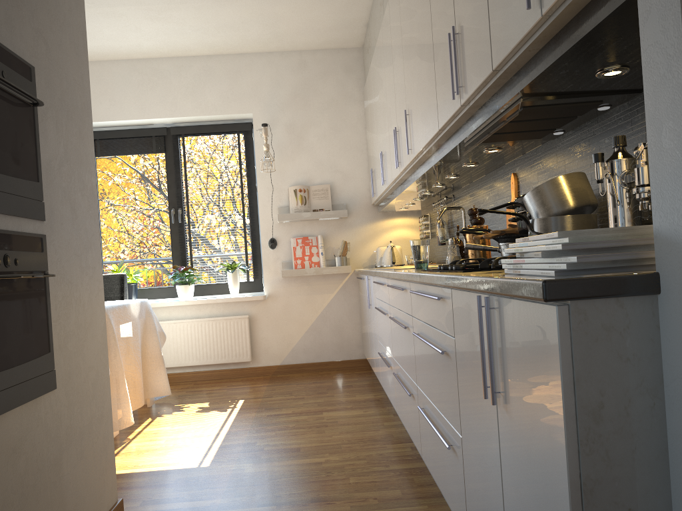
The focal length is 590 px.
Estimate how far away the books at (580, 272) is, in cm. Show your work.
Opposite edges: (505, 273), (655, 269)
True size ≈ 28.6 cm
Size in the image = √((655 − 505)² + (273 − 269)²) = 150 px
Depth = focal length × true size ÷ size in the image = 590 × 28.6 ÷ 150 = 112.5 cm
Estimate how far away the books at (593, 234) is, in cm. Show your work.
Opposite edges: (517, 238), (653, 232)
True size ≈ 26.4 cm
Size in the image = √((653 − 517)² + (238 − 232)²) = 136 px
Depth = focal length × true size ÷ size in the image = 590 × 26.4 ÷ 136 = 114.5 cm
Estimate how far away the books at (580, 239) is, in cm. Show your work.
Opposite edges: (508, 244), (653, 233)
True size ≈ 28.0 cm
Size in the image = √((653 − 508)² + (244 − 233)²) = 145 px
Depth = focal length × true size ÷ size in the image = 590 × 28.0 ÷ 145 = 113.9 cm
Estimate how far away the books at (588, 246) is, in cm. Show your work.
Opposite edges: (505, 248), (653, 243)
True size ≈ 28.3 cm
Size in the image = √((653 − 505)² + (248 − 243)²) = 148 px
Depth = focal length × true size ÷ size in the image = 590 × 28.3 ÷ 148 = 112.8 cm
